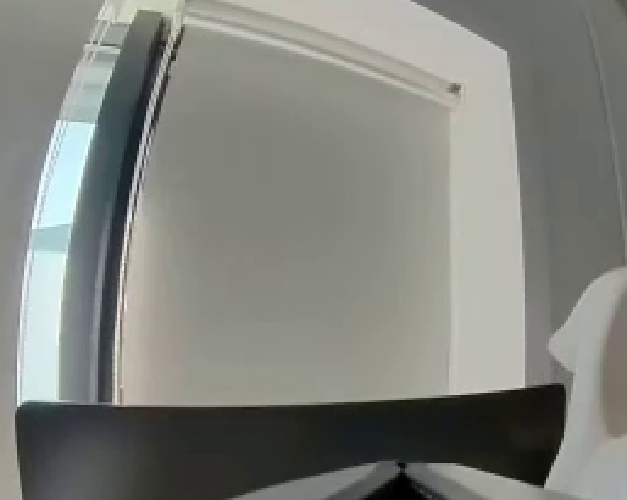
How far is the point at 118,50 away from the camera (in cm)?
69.3

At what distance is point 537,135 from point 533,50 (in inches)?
11.92

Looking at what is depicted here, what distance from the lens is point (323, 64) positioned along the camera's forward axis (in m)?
0.802

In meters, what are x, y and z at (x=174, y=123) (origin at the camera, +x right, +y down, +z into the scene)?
(-0.263, -0.237, 0.683)

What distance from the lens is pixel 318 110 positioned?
776 millimetres

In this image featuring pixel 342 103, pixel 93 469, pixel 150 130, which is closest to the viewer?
pixel 93 469

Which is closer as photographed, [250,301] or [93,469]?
[93,469]

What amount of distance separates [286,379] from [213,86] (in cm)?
58.0

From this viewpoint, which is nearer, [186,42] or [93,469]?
[93,469]

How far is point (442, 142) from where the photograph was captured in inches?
34.19

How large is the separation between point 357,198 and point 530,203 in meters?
0.363

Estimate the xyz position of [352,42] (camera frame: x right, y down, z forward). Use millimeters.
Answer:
(73, -476, 794)

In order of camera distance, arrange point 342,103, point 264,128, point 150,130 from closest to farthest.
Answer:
point 150,130
point 264,128
point 342,103

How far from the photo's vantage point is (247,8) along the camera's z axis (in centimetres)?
72.4

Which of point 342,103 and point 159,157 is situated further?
point 342,103

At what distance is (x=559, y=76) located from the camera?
32.95 inches

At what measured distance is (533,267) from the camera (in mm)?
638

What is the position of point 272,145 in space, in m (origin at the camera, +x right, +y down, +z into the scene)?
(-0.084, -0.207, 0.732)

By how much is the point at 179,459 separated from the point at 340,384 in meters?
0.387

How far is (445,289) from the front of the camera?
2.611 feet

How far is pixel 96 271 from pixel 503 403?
2.299 feet

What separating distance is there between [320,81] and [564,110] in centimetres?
64.2

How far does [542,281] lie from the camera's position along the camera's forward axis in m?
0.641
